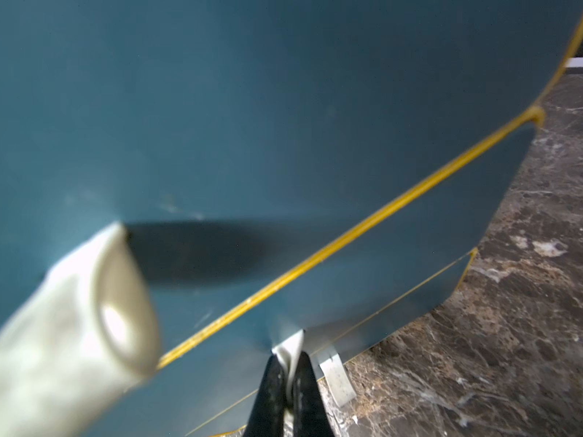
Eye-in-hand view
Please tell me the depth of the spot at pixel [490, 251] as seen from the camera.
Maybe 185 millimetres.

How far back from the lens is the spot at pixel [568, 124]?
It's roughly 212 millimetres from the lens.

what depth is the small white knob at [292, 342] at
Somewhere near 95 millimetres.

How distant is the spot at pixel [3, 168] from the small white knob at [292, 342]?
~90 millimetres

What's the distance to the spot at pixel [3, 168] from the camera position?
Close to 33 millimetres.

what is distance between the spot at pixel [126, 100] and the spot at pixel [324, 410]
My estimate is 76 millimetres.

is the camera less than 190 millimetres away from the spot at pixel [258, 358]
Yes.

